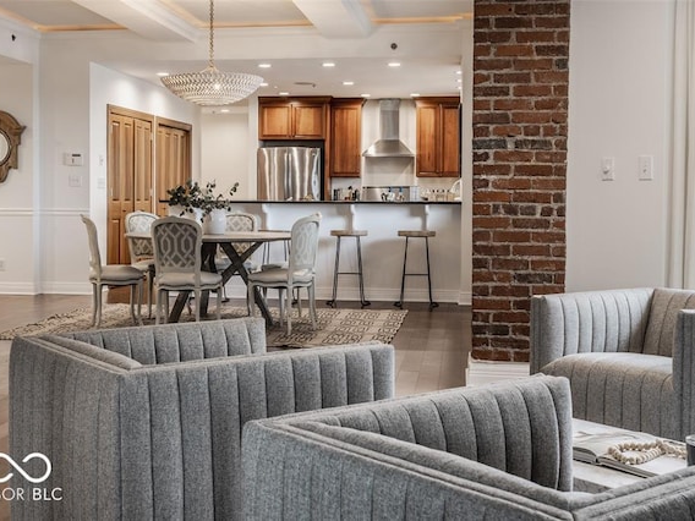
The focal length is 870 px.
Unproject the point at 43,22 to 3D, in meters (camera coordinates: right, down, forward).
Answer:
(-3.10, -2.42, 8.80)

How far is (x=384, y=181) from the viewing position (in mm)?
12301

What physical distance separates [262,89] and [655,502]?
10.7 m

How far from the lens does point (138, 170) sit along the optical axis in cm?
1052

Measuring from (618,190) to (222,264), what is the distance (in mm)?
4110

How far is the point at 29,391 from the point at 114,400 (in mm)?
441

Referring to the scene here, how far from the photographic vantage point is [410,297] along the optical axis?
8888mm

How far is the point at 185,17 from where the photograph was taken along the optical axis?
8.48m

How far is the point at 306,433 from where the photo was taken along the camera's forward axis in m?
1.36

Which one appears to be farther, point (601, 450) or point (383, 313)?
point (383, 313)

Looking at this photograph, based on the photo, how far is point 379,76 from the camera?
10.1 m

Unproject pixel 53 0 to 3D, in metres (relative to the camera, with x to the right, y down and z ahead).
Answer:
(-2.66, -2.35, 7.82)

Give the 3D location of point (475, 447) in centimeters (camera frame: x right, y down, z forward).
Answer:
(25, 37, 171)

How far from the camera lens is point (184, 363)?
2.05 m

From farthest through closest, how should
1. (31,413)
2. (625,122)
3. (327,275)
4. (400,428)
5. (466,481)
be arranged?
(327,275) → (625,122) → (31,413) → (400,428) → (466,481)

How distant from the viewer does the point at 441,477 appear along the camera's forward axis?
3.83 feet

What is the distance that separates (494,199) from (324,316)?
333 cm

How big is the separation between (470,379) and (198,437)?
2.88m

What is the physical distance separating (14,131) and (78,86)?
2.72 feet

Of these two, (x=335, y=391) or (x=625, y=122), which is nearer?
(x=335, y=391)

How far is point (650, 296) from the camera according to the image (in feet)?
13.0

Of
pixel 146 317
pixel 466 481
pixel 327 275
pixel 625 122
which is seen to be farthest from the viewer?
pixel 327 275
